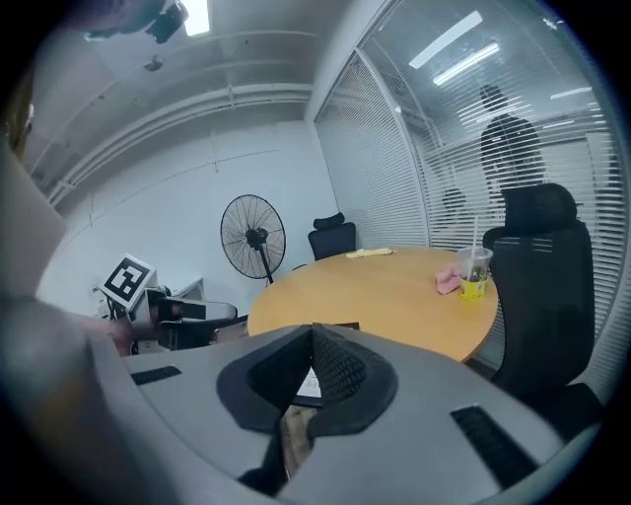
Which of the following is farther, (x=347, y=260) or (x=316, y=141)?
(x=316, y=141)

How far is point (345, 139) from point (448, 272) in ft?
4.84

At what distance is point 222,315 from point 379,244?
1.35m

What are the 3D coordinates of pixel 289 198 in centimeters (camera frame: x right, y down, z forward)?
(-32.2, -64.1, 183.3)

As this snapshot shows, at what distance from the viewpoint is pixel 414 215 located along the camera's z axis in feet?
2.88

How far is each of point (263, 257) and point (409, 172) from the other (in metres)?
1.41

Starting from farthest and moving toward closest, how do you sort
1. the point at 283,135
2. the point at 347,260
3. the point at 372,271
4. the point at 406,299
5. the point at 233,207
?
the point at 283,135
the point at 233,207
the point at 347,260
the point at 372,271
the point at 406,299

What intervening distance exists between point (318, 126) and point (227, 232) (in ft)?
5.65

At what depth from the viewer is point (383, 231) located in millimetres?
1212

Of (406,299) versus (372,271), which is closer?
(406,299)

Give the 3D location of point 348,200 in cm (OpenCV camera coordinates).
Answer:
(37.4, -53.3, 158.1)

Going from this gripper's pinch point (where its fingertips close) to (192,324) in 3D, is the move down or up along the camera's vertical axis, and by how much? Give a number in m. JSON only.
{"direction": "down", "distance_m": 0.043}

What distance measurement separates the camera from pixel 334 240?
156.5 cm

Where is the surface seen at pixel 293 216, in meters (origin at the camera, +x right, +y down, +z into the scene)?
(-0.269, -0.411, 1.851)

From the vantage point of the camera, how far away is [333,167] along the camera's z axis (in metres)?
1.65

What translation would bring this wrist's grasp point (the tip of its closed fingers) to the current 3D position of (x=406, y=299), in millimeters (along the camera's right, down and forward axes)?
(279, 96, 281)

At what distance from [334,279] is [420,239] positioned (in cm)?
68.2

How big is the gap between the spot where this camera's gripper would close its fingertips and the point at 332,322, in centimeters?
32.1

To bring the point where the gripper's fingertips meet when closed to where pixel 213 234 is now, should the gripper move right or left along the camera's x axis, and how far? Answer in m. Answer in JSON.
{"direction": "left", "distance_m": 1.254}

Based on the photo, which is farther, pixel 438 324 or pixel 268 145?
pixel 268 145

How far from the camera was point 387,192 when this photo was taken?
1.04m

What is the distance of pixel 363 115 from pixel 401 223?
37.10 inches

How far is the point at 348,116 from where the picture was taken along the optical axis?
110.6cm

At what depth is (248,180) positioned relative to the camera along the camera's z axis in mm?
1714

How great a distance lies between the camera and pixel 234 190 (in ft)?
5.51

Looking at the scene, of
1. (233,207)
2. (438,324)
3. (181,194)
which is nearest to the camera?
(438,324)

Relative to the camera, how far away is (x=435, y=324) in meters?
0.26
